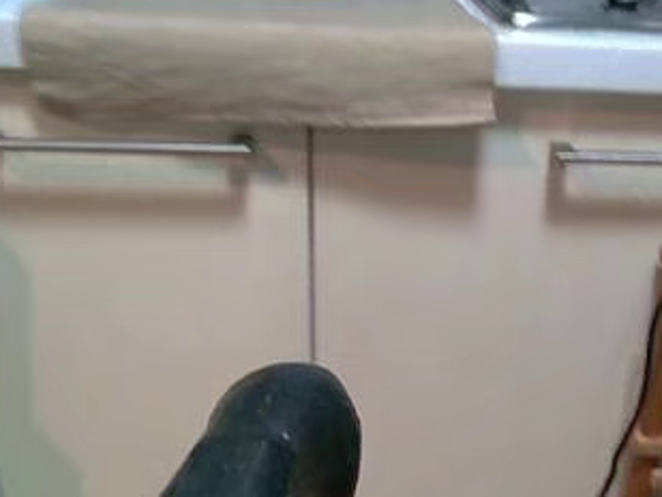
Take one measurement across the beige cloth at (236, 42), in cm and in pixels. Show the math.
Physical size ~ 32.5 cm
Endpoints: (22, 39), (493, 47)
Size in the image = sqrt((493 - 22)**2 + (47 - 39)**2) = 471 px
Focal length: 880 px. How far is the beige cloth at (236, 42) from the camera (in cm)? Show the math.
Depth = focal length * physical size / size in the image = 880 * 32.5 / 471 = 60.7 cm
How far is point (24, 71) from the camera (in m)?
0.609
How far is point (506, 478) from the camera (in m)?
0.841
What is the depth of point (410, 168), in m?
0.680
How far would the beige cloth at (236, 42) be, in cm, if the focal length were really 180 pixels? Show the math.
Depth = focal length * physical size / size in the image = 180 * 32.5 / 471 = 12.4 cm
